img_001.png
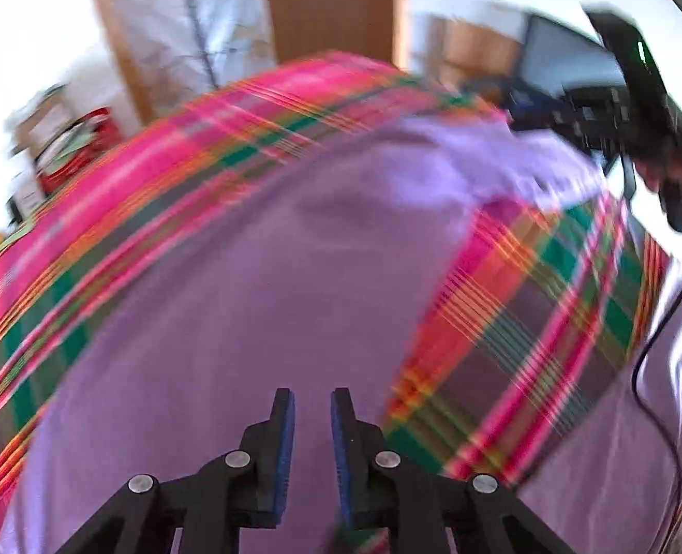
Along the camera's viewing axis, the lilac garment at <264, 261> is 188 mm out.
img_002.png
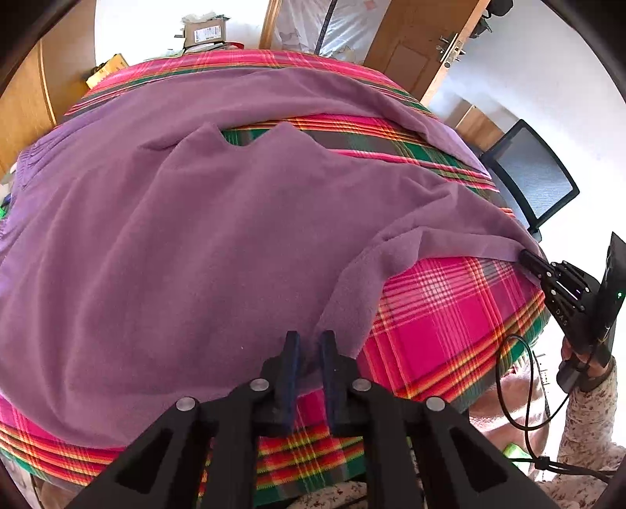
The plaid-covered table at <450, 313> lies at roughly 162 mm from the camera.
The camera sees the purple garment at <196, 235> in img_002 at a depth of 135 mm.
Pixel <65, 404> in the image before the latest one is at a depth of 135 mm.
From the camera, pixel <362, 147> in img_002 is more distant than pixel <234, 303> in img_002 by 103 mm.
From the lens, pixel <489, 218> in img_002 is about 210 mm away.
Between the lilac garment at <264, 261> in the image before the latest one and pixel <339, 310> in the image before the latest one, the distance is 55 mm.
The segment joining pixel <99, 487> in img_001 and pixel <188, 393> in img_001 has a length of 88 mm.
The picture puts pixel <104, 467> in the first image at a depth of 119 mm.
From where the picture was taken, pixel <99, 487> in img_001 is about 111 mm away.
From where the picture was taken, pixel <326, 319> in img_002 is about 130 mm away.
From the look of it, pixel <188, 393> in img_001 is 147 mm from the camera.
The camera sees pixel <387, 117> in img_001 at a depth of 322 mm.
